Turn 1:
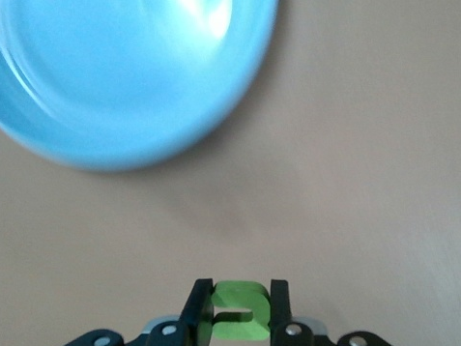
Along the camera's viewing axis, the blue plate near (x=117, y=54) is 8.9 inches out.
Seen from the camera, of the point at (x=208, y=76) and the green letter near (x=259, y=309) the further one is the point at (x=208, y=76).
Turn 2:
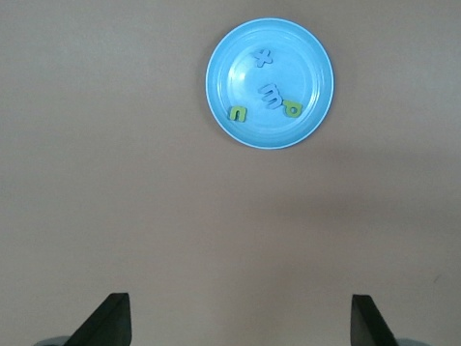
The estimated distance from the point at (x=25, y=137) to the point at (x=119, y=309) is 22.9 inches.
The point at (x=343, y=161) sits 24.6 inches from the camera.
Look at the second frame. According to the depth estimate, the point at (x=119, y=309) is 5.6 inches from the camera.
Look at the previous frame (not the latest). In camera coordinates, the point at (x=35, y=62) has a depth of 9.4 inches.
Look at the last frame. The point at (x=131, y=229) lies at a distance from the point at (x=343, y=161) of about 15.1 inches.
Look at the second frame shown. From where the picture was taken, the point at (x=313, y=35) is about 23.0 inches away.
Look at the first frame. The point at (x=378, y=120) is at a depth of 8.0 inches.
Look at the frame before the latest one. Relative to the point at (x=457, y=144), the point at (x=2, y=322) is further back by 2.8 inches.
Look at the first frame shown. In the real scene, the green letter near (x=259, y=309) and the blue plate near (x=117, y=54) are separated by 6.5 inches, point to point.
